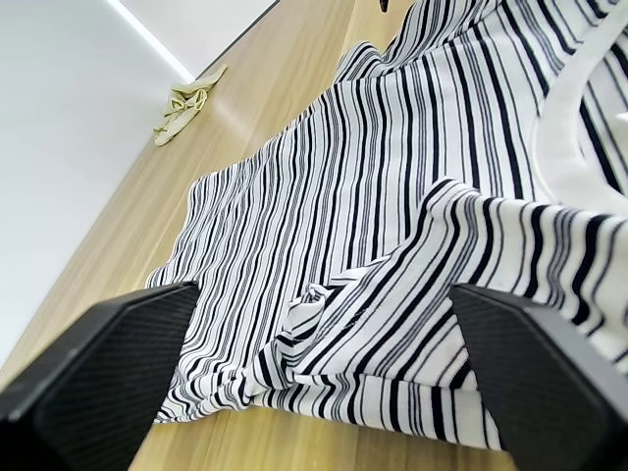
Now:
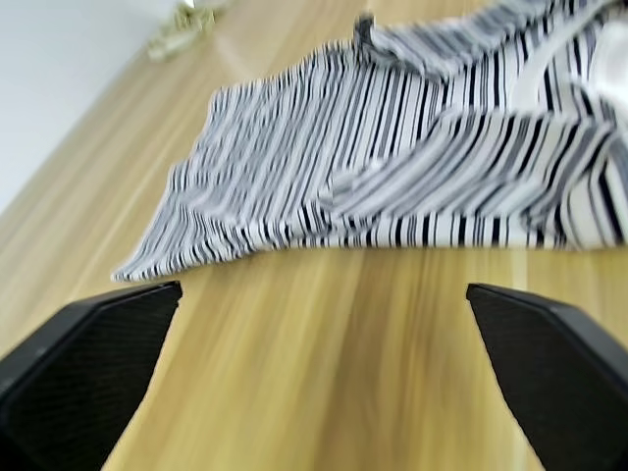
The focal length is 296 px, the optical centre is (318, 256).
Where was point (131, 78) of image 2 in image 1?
[139, 168]
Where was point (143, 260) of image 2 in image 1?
hidden
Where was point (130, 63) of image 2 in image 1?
[138, 153]
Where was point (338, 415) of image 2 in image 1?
out of view
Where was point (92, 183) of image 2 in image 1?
[95, 287]
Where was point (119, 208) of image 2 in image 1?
hidden
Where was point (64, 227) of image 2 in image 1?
hidden
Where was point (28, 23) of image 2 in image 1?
[35, 136]
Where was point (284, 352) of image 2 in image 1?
out of view
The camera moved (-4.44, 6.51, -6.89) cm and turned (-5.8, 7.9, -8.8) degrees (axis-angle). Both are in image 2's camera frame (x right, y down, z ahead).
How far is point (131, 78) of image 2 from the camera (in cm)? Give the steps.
Same point in image 1: (139, 168)
Lens distortion: small
Corrected for the turn = (139, 168) rotated by (5.8, -7.9, 8.8) degrees = (89, 89)
Shift in x = 89 - 131 = -42 px
Pixels from centre = 89 - 318 = -229 px
Depth = (focal length * move right - pixels from centre * move ahead) / shift = (296 * (-4.44) - (-229) * (-6.89)) / (-42) = (-1314.24 - 1577.81) / (-42) = -2892.05 / (-42) = 68.9 cm
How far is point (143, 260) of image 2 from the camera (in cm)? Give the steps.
Same point in image 1: hidden, so can't triangulate
Estimated depth ≈ 31.2 cm
